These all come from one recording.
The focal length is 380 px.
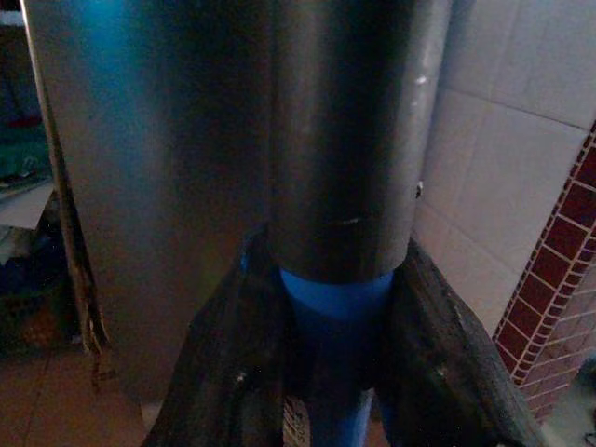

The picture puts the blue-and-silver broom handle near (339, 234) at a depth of 5.8 cm.
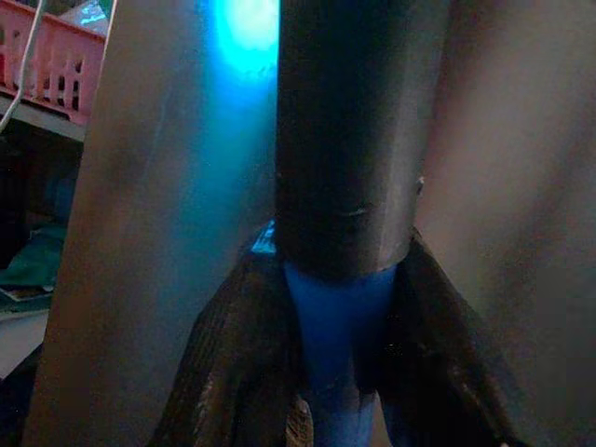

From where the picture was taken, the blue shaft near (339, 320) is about 6.4 cm away.
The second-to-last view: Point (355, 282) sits 6.1 cm from the camera.
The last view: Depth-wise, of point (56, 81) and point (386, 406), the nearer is point (386, 406).
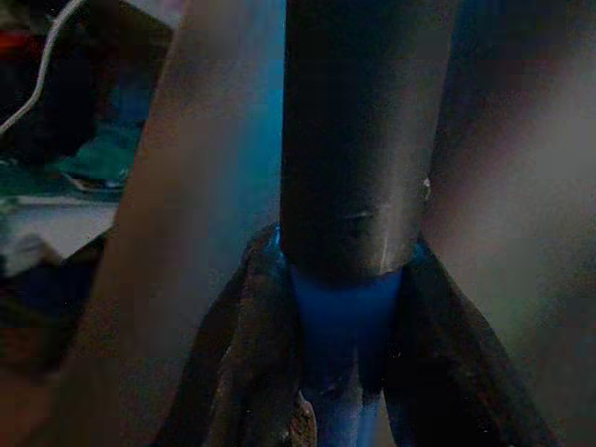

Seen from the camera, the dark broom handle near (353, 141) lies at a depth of 5.5 cm.
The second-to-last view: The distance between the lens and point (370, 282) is 6.1 cm.
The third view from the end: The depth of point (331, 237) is 5.8 cm.
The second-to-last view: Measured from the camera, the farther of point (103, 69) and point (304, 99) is point (103, 69).
